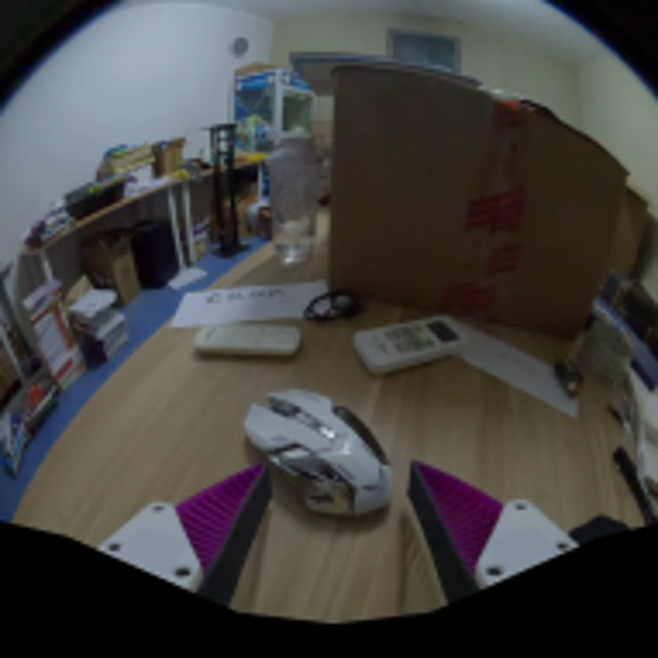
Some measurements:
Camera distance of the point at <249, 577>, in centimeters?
around 13.8cm

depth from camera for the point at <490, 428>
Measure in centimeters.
around 24.1cm

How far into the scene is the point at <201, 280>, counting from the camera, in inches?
around 81.2in

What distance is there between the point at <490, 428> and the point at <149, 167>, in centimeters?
around 262.4cm

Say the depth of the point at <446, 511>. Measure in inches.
around 3.8in

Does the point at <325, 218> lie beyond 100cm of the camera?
no

